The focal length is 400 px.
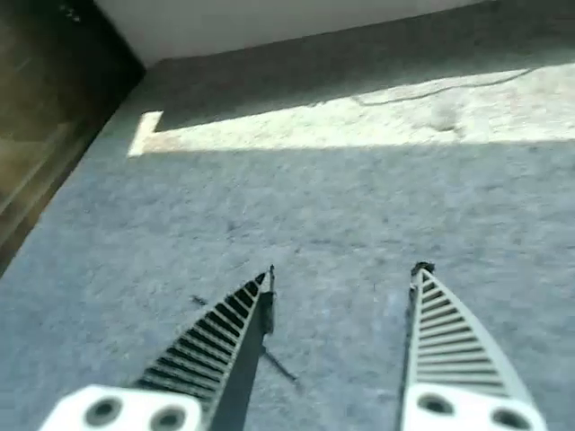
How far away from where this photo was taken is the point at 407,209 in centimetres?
27.3

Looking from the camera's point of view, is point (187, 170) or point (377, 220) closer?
point (377, 220)

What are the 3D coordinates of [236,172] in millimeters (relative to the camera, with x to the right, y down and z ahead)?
(-45, -38, 364)

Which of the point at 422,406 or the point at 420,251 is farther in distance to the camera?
the point at 420,251

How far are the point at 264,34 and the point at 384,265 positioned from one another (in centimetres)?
35.7

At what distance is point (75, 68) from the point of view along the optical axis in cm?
51.0

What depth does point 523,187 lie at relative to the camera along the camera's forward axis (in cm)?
25.1

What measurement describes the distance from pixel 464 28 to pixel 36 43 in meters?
0.460

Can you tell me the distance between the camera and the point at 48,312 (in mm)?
356

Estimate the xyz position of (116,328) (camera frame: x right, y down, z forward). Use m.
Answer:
(-0.133, 0.088, 0.316)

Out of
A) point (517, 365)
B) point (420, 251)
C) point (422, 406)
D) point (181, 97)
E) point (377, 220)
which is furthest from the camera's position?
point (181, 97)

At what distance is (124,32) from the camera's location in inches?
21.67

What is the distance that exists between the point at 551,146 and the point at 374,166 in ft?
0.371

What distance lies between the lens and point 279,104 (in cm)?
39.9

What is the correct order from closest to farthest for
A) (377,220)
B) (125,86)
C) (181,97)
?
(377,220) → (181,97) → (125,86)

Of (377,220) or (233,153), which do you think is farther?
(233,153)

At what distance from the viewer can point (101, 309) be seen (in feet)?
1.093

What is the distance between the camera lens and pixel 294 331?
25.5 centimetres

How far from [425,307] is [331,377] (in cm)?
14.4

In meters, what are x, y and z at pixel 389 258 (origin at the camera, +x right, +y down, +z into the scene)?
(0.065, 0.027, 0.258)

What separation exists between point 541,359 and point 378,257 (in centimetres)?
10.1

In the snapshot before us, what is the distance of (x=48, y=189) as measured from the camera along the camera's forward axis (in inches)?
18.92

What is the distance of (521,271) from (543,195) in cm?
5.3
